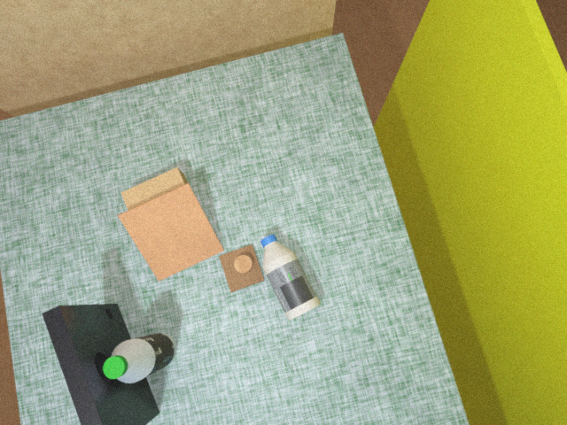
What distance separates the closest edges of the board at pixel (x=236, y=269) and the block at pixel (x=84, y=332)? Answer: 20.3 cm
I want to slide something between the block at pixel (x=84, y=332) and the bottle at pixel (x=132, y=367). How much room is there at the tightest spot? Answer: 0.8 cm
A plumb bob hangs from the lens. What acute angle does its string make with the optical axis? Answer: 11 deg
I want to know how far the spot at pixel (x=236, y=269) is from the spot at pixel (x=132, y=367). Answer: 24.7 cm
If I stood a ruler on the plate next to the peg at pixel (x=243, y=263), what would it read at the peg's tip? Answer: 1.7 cm
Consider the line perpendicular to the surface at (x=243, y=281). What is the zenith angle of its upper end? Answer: 1 deg
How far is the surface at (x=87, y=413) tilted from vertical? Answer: 90 deg
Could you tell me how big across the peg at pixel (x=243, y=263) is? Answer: 3.3 cm
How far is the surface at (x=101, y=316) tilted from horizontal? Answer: 88 deg
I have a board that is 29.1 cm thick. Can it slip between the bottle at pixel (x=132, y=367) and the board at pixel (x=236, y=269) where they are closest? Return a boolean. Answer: False
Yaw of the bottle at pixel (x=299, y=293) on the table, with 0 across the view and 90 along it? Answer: 63 deg
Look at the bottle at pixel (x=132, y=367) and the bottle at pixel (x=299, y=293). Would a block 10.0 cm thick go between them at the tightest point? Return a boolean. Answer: True
